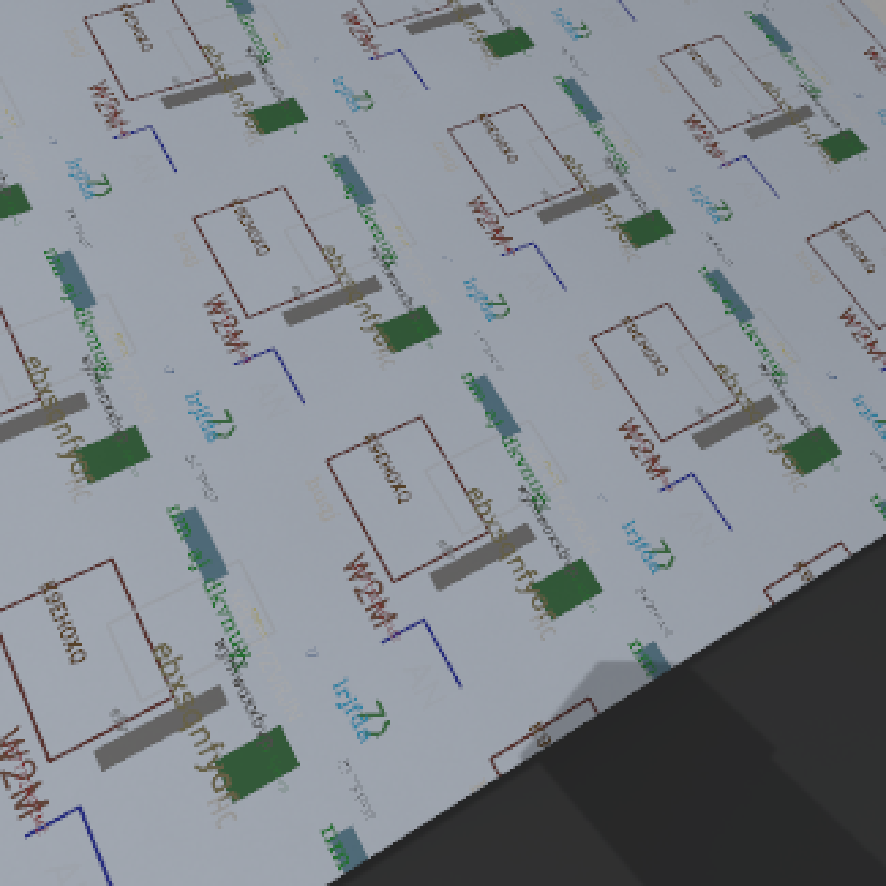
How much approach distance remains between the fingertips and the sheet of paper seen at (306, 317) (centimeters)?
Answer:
10.5
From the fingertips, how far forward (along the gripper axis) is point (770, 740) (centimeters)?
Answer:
6.6
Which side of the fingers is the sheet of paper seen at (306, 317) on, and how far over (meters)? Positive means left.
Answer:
+0.036
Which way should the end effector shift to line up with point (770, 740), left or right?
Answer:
right
